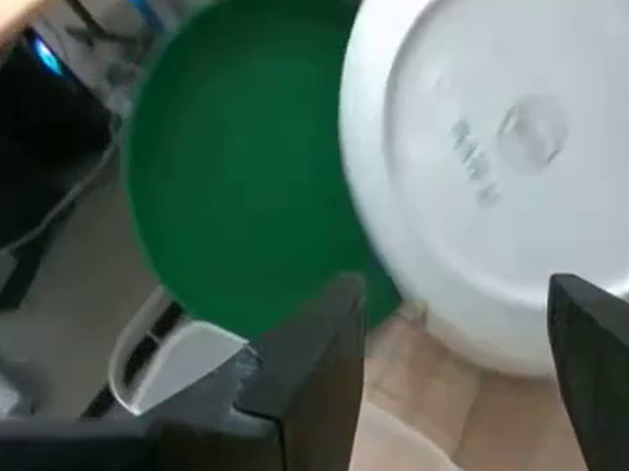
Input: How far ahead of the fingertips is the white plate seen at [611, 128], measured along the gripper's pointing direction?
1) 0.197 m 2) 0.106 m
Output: 2
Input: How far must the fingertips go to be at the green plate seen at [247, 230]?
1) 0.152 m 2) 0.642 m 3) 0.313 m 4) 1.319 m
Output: 3
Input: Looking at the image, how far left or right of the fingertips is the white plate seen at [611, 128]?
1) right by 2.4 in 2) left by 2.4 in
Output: 1
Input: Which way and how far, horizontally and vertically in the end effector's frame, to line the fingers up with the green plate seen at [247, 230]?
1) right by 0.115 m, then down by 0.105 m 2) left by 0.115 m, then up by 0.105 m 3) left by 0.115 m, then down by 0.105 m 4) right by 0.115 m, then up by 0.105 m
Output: 3
